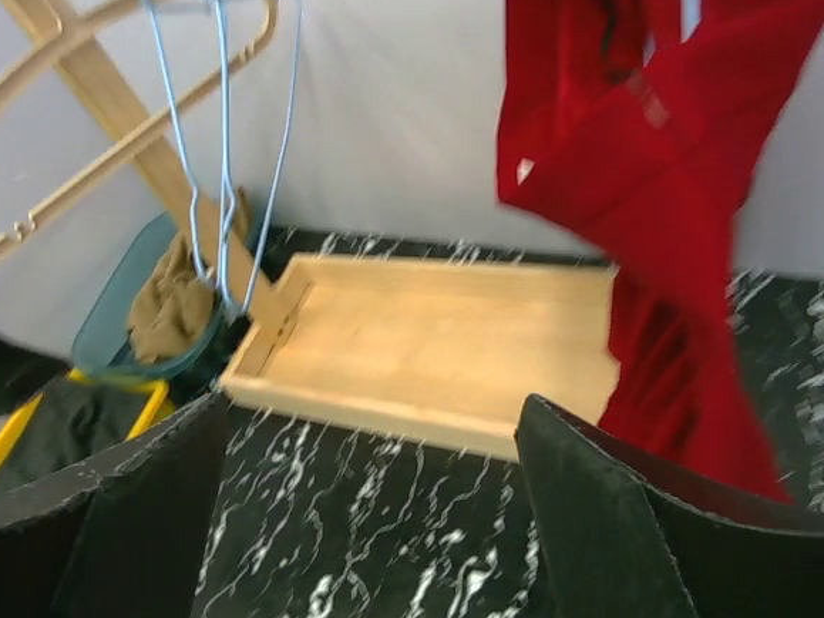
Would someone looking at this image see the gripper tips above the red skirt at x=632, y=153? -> no
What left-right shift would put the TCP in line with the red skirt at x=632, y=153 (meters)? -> 0.119 to the right
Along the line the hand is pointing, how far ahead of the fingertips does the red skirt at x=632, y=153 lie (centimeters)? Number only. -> 14.0
